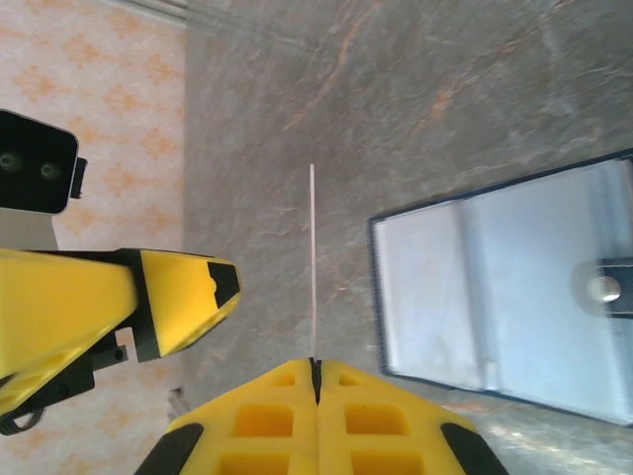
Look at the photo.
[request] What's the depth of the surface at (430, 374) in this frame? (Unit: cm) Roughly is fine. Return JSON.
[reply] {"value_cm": 22}
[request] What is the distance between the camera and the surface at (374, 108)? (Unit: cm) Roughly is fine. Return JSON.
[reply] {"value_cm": 27}
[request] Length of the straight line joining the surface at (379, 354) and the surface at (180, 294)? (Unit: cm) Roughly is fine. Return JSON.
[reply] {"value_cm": 14}
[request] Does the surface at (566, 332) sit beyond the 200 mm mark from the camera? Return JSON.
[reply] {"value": false}
